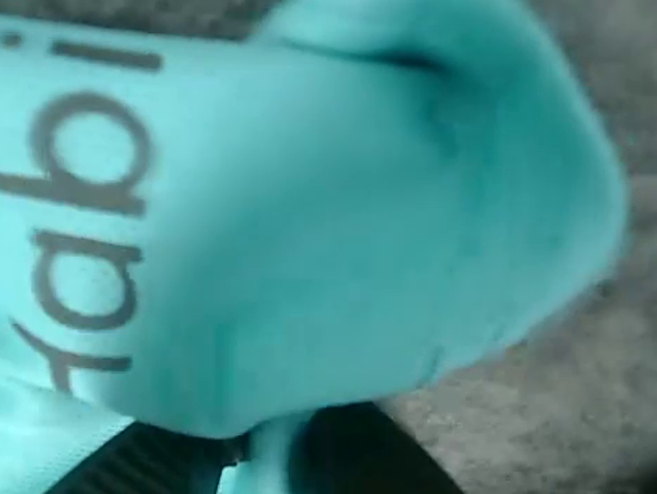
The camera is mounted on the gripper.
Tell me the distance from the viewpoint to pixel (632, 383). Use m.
roughly 0.12 m
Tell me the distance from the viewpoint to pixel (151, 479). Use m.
roughly 0.09 m
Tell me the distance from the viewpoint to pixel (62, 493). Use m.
roughly 0.08 m
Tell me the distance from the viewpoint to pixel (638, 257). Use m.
roughly 0.10 m
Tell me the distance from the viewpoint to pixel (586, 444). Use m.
roughly 0.12 m
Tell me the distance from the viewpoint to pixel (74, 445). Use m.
roughly 0.13 m
